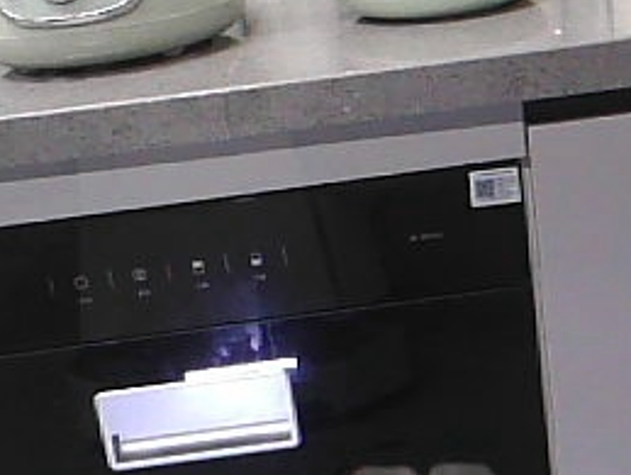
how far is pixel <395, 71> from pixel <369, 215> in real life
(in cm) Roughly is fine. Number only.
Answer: 13
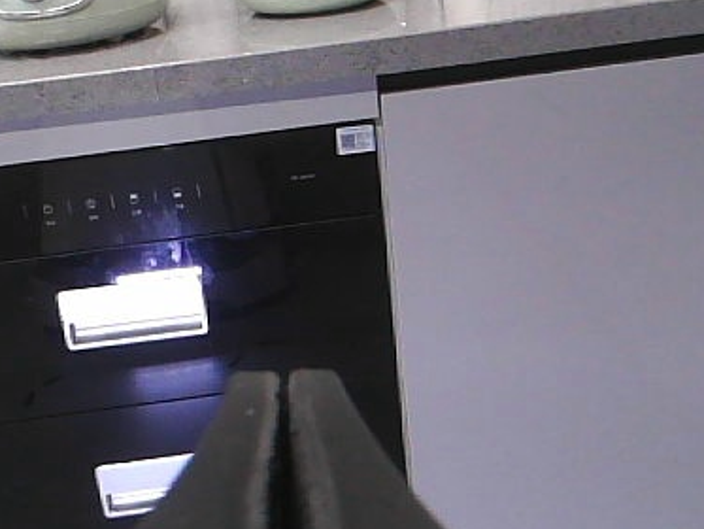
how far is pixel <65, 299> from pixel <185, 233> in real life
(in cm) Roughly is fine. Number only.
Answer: 16
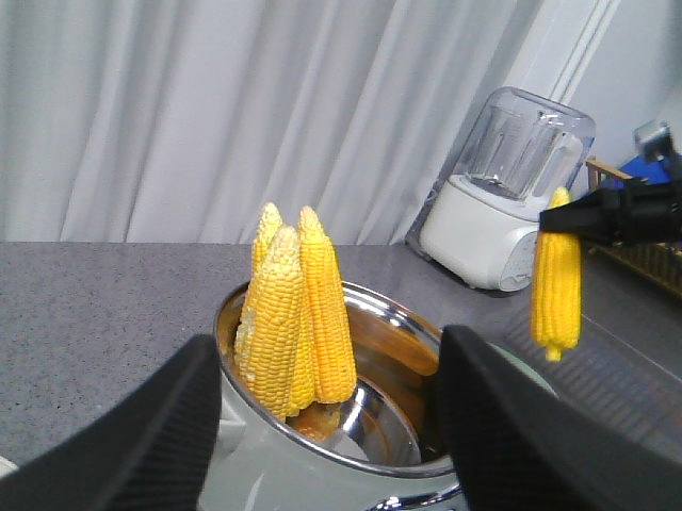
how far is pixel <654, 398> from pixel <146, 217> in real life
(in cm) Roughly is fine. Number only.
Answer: 85
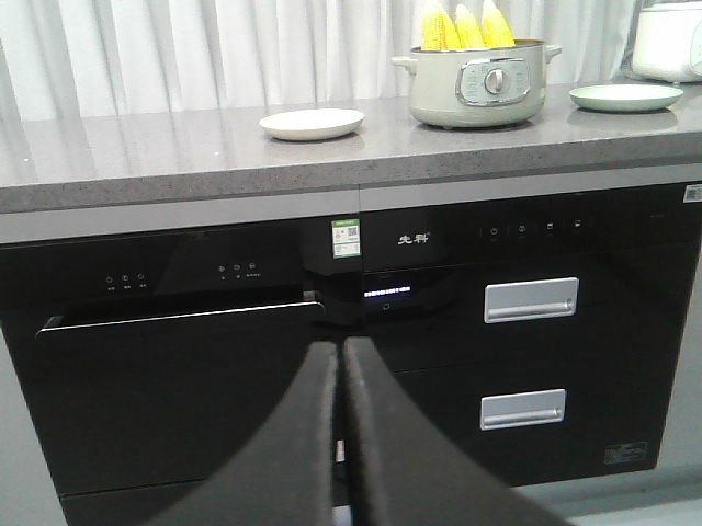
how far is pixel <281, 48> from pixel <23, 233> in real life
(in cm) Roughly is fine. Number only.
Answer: 78
